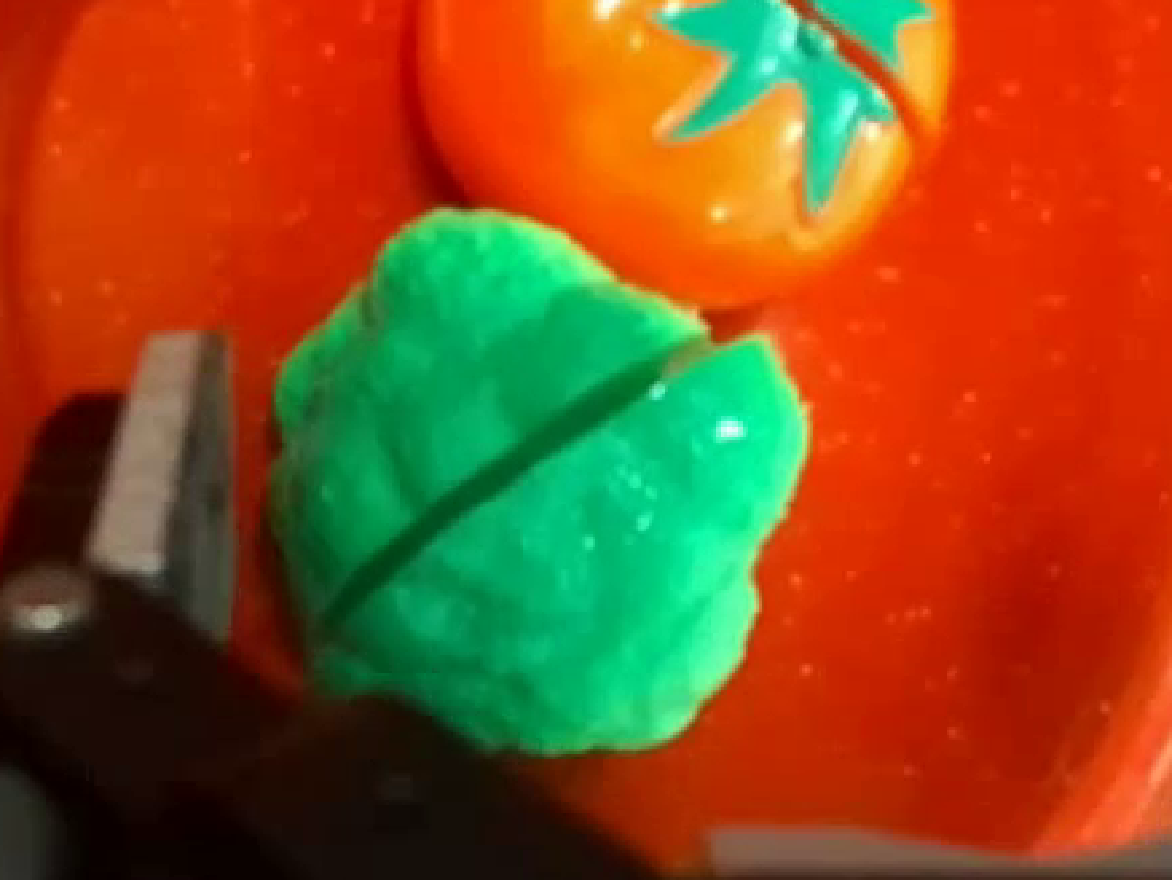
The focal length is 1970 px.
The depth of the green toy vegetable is 17.3cm.
